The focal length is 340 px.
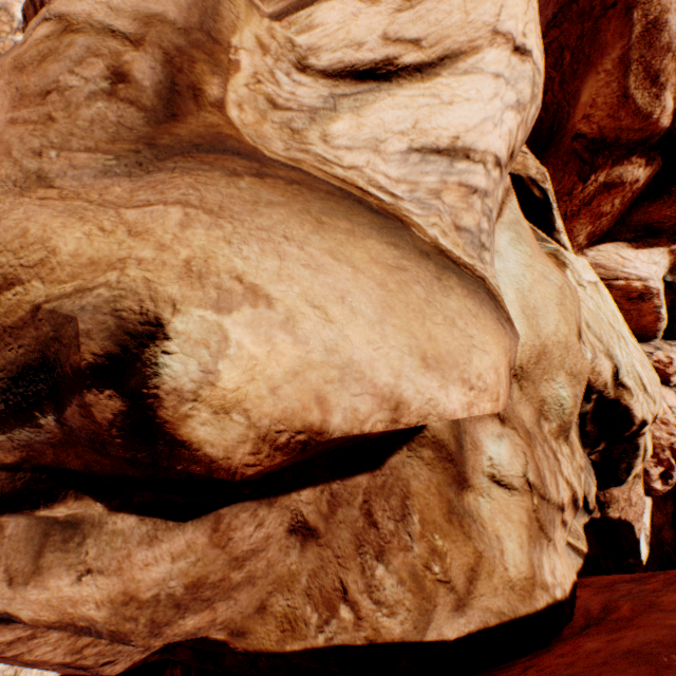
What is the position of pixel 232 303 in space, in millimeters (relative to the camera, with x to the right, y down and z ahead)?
(-848, -277, 2729)

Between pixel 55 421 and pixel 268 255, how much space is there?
252cm

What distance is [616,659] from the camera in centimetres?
315

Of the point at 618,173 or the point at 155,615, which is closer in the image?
the point at 155,615

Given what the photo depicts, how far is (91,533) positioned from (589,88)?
18.0 metres

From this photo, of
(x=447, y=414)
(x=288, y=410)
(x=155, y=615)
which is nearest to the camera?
(x=288, y=410)

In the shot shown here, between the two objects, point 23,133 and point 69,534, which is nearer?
point 23,133

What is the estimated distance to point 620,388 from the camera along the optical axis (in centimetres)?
720

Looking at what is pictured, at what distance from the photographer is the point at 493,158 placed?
13.8 ft

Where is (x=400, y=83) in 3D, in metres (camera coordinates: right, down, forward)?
(0.87, -3.51, 4.67)

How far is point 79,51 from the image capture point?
424 centimetres

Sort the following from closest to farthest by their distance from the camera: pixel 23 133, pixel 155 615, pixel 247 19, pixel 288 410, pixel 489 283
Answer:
pixel 288 410, pixel 489 283, pixel 23 133, pixel 155 615, pixel 247 19

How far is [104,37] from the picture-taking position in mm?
4293

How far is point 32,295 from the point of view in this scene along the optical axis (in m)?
2.96

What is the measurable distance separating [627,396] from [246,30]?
979cm

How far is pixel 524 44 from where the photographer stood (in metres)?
4.51

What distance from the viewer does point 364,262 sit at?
3.23 metres

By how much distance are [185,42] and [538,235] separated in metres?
9.10

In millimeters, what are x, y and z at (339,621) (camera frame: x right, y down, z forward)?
(21, 3805, 4535)

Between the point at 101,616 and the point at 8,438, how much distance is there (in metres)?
2.68

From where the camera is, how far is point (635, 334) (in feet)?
42.8

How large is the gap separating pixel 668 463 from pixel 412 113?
1501cm

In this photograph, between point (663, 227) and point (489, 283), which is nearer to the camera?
point (489, 283)
